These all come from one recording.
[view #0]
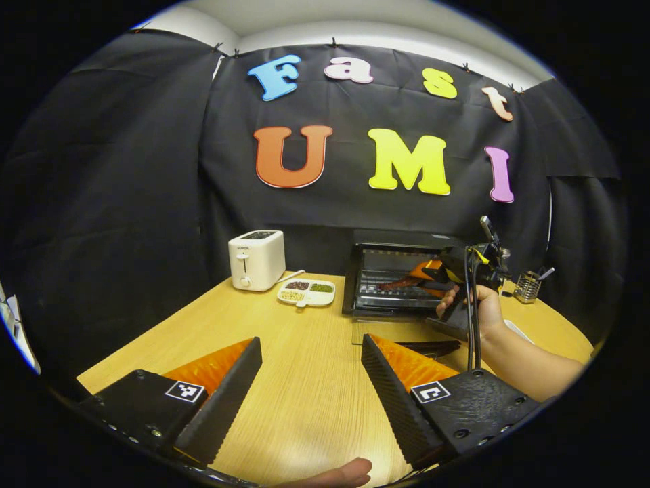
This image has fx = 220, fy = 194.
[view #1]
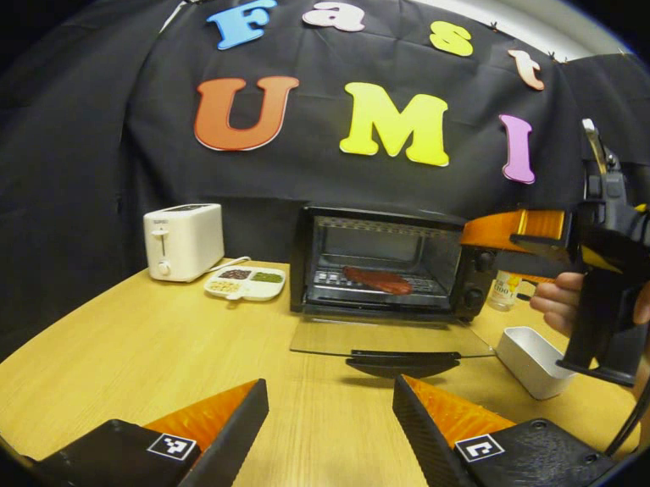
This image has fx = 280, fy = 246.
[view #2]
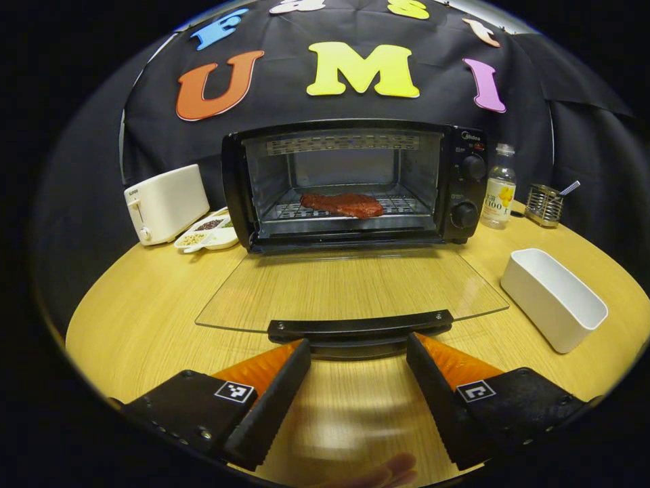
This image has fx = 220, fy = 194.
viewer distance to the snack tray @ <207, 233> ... 14 inches
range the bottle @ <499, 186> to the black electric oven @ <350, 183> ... 11 inches
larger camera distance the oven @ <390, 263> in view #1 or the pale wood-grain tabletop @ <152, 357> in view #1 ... the oven
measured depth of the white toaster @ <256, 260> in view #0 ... 20 inches
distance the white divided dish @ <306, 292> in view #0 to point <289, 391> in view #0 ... 13 inches
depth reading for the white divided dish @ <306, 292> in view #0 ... 22 inches
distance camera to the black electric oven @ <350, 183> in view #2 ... 17 inches
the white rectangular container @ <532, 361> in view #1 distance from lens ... 9 inches
